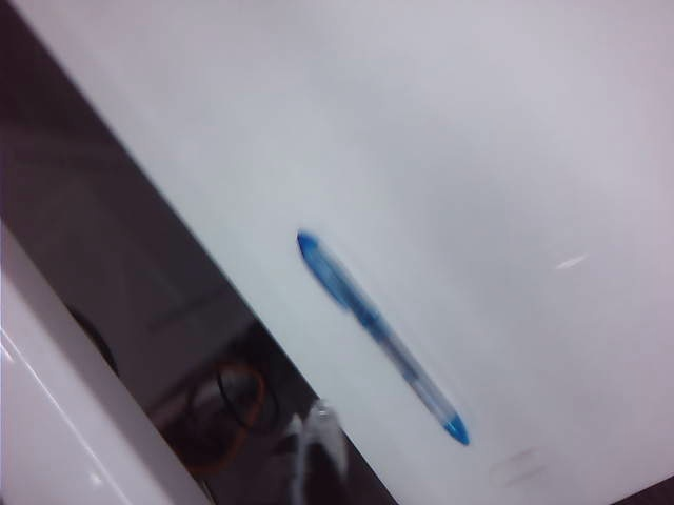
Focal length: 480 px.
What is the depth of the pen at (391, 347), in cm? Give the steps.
Physical size ≈ 15.7 cm
Edges: (297, 235), (470, 442)
Apparent size = sqrt((470 - 297)^2 + (442 - 235)^2) = 270 px
Distance = focal length * physical size / apparent size = 480 * 15.7 / 270 = 27.9 cm
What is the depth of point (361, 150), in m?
0.267
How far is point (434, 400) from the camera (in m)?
0.280
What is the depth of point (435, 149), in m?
0.258
